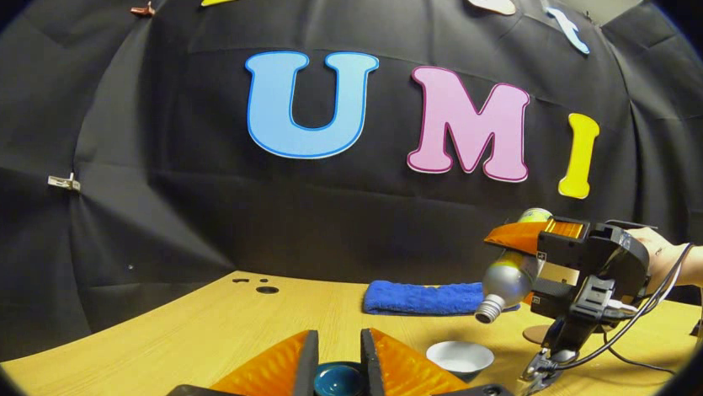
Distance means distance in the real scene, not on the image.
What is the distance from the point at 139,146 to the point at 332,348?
712mm

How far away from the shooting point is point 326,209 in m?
0.652

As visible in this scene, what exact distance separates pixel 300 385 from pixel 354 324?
39.6 centimetres

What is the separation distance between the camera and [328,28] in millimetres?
606

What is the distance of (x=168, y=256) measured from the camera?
23.49 inches

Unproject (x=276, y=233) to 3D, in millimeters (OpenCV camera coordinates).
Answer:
(-191, 103, 662)

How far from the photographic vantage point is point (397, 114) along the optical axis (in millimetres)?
628

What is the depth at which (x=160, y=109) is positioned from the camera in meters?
0.569

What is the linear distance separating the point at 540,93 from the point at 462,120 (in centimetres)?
34.6

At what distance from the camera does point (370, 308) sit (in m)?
0.493

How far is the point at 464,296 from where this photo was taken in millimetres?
535

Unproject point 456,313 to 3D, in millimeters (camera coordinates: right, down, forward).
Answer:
(218, 263, 473)

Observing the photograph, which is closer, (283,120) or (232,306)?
(232,306)

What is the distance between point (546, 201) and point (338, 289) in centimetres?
65.9

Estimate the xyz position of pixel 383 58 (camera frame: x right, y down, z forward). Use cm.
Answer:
(8.8, -41.5, 61.9)

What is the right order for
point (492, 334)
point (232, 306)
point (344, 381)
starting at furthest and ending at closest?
point (232, 306) → point (492, 334) → point (344, 381)

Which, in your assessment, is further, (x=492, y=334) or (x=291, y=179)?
(x=291, y=179)

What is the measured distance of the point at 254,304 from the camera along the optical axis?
47.3cm

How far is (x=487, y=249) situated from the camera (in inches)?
26.41

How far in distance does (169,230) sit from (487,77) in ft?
3.304

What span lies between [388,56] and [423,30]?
0.552ft

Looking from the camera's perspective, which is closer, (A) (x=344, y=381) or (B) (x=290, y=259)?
(A) (x=344, y=381)

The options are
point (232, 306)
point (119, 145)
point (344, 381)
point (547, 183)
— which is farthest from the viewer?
point (547, 183)
